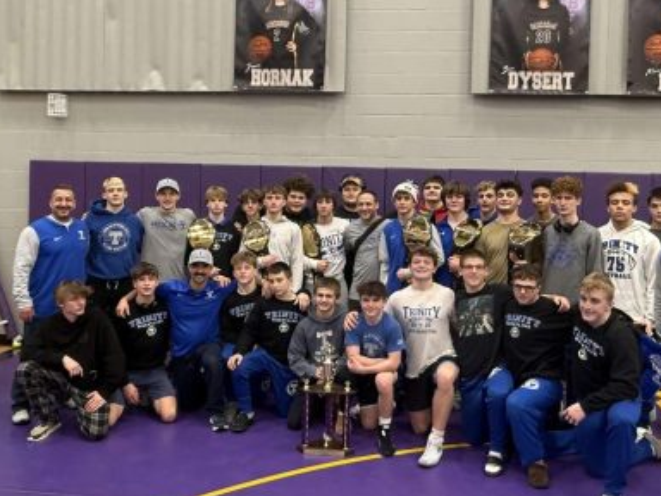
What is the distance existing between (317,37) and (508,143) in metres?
2.16

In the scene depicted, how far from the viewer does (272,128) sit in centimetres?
748

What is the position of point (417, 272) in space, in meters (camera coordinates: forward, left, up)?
(5.08, -0.60, -0.17)

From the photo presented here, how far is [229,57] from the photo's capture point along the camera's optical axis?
7.45 meters

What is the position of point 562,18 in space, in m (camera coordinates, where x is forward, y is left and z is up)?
(6.82, -2.20, 2.18)

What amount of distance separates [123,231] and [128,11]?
8.82 feet

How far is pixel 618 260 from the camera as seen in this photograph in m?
4.94

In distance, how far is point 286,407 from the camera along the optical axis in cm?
559

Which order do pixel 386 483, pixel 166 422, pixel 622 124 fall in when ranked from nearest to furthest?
pixel 386 483 → pixel 166 422 → pixel 622 124

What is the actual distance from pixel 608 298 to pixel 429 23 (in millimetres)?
3916

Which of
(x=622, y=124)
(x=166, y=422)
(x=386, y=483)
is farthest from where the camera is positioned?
(x=622, y=124)

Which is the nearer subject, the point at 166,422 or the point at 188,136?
the point at 166,422

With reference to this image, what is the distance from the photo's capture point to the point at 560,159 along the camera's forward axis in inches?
277

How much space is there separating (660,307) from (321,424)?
96.7 inches

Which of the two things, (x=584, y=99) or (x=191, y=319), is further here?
(x=584, y=99)

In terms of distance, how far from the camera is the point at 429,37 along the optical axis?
7185mm

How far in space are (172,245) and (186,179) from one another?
1.42m

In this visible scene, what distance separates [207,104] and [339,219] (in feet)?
7.60

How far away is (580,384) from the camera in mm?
4412

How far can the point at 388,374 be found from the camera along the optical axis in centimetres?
497

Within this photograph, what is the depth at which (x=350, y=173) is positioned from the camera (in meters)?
7.25

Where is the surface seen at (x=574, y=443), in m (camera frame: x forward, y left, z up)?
(4.65, -1.53, -1.22)
